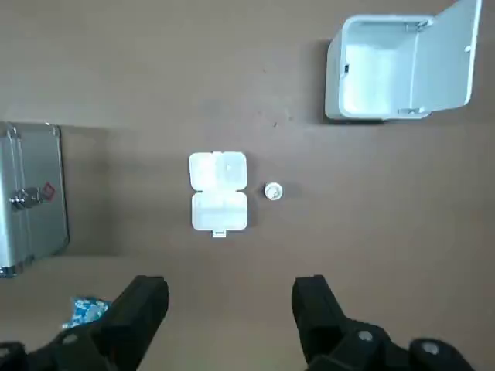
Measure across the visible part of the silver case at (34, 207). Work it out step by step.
Actual span ≈ 23.7 cm
Opposite edges: (34, 124), (34, 260)
Apparent span = 260 - 124 = 136 px
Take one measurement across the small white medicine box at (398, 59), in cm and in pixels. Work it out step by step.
Actual span ≈ 21.7 cm
Opposite edges: (327, 59), (473, 59)
Apparent span = 473 - 327 = 146 px
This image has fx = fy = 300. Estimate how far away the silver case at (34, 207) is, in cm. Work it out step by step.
Depth = focal length × actual span / apparent span = 300 × 23.7 / 136 = 52.3 cm
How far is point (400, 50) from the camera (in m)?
0.531
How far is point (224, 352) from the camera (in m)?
0.671
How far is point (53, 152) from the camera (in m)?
0.564
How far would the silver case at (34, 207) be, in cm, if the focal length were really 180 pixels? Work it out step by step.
Depth = focal length × actual span / apparent span = 180 × 23.7 / 136 = 31.4 cm
